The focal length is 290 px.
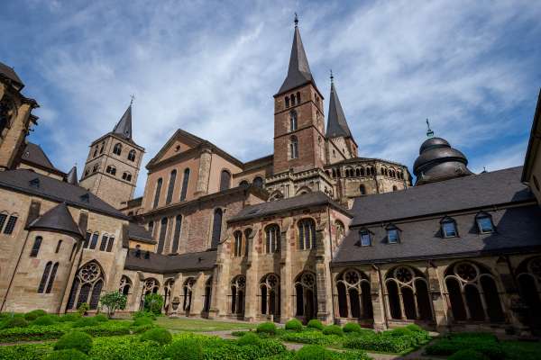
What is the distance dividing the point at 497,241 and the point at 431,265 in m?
4.15

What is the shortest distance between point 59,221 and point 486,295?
31688 millimetres

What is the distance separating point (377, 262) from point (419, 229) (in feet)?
16.0

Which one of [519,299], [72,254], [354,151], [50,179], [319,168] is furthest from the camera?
[354,151]

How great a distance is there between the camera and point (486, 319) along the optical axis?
16.5 meters

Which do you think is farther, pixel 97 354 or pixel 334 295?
pixel 334 295

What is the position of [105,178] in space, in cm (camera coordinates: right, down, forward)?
(-3587, -29, 6325)

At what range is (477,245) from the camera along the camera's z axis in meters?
18.4

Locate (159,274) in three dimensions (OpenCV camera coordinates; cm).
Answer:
(-1288, 1100, 3375)

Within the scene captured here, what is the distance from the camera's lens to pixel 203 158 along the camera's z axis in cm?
4403

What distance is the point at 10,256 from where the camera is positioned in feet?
75.2

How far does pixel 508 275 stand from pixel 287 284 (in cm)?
1408

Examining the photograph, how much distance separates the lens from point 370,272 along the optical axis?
20.6 meters

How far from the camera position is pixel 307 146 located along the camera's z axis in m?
42.4

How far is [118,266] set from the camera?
1150 inches

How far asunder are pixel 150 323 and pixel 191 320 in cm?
856

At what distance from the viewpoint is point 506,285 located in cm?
1603

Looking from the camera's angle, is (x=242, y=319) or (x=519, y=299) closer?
(x=519, y=299)

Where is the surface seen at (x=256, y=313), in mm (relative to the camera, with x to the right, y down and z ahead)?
(-1172, 11228, 24469)

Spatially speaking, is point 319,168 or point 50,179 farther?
point 319,168

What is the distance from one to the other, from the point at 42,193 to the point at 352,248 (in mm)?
27847

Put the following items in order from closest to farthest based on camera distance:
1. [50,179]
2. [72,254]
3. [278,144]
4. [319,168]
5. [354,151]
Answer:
1. [72,254]
2. [50,179]
3. [319,168]
4. [278,144]
5. [354,151]

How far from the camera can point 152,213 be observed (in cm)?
4419
